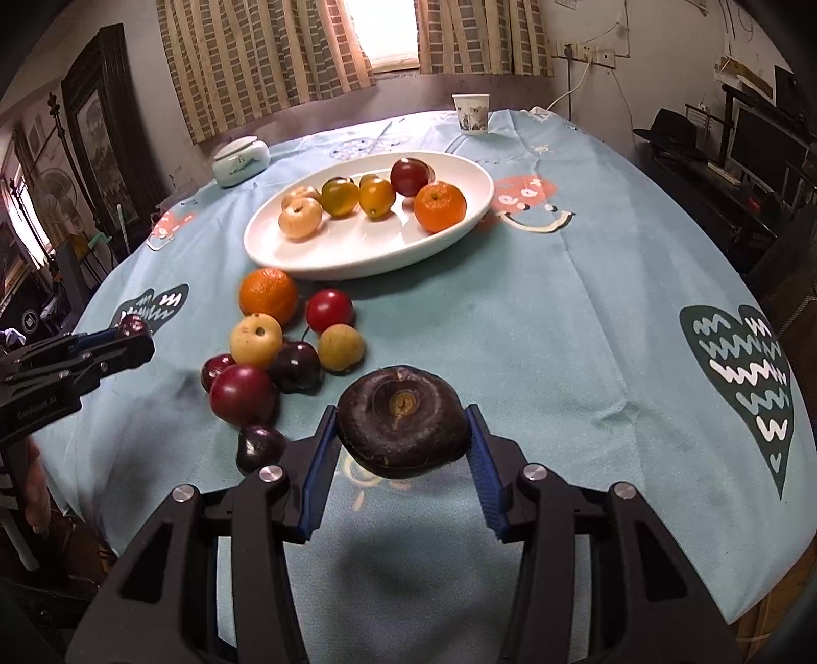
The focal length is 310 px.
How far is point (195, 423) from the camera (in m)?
0.17
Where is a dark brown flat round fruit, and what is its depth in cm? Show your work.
Position in the image: (404, 428)
Opposite edges: (343, 444), (458, 398)
Size in the image = √((458 − 343)² + (444 − 398)²) = 124 px
Physical size ≈ 4.3 cm
Distance from the camera = focal length × physical size / size in the image = 310 × 4.3 / 124 = 10.8 cm
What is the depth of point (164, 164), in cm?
116.0
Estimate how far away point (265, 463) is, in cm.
13.5
